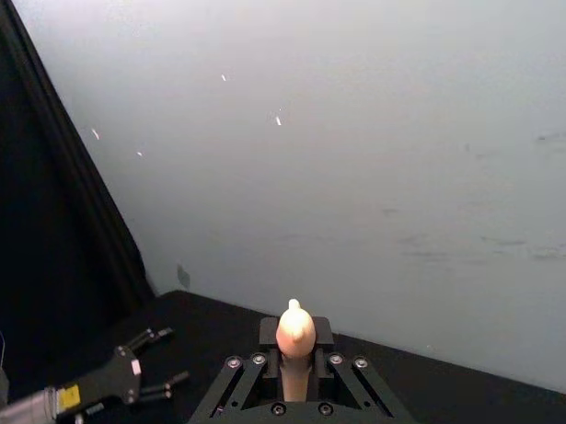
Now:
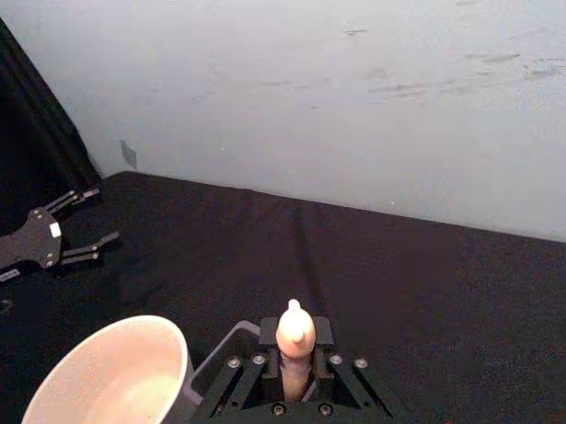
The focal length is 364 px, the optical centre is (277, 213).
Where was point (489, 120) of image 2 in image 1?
[507, 287]
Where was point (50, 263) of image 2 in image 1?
[131, 400]
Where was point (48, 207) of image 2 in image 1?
[129, 344]
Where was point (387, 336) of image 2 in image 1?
out of view
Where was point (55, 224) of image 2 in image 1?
[136, 362]
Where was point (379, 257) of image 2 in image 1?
[420, 403]
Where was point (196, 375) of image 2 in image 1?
out of view
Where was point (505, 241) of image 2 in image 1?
[541, 397]
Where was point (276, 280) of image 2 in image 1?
hidden
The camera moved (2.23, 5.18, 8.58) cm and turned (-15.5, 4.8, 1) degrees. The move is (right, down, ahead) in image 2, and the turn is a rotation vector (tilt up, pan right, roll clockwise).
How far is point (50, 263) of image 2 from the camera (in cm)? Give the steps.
Same point in image 1: (131, 400)
Lens distortion: small
Corrected for the turn = (131, 400) rotated by (15.5, -4.8, -1) degrees = (112, 295)
Disparity in x = 112 - 50 = 62 px
Pixels from centre = 112 - 277 = -165 px
Depth = (focal length · move right - pixels from centre · move ahead) / disparity = (364 · 2.23 - (-165) · 8.58) / 62 = (811.72 - (-1415.7)) / 62 = 2227.42 / 62 = 35.9 cm
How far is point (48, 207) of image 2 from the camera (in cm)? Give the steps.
Same point in image 1: (129, 344)
Lens distortion: small
Corrected for the turn = (129, 344) rotated by (15.5, -4.8, -1) degrees = (104, 246)
Disparity in x = 104 - 48 = 56 px
Pixels from centre = 104 - 277 = -173 px
Depth = (focal length · move right - pixels from centre · move ahead) / disparity = (364 · 2.23 - (-173) · 8.58) / 56 = (811.72 - (-1484.34)) / 56 = 2296.06 / 56 = 41.0 cm
